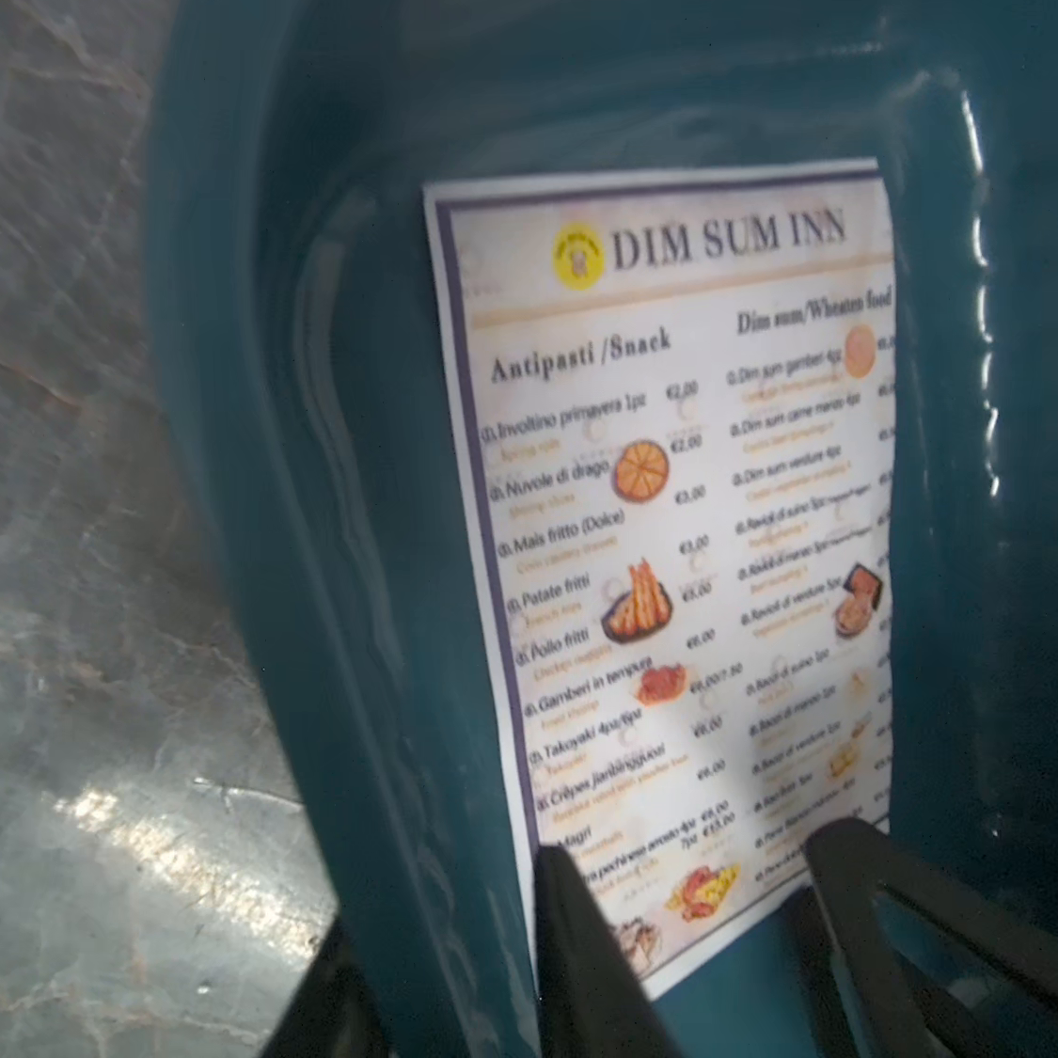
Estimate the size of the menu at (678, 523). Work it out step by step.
Real span ≈ 19.2 cm
Edge pixels: (656, 172), (707, 958)
Apparent span = √((707 − 656)² + (958 − 172)²) = 788 px
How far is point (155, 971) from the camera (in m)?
0.126
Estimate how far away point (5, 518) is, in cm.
10.6
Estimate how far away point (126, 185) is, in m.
0.107
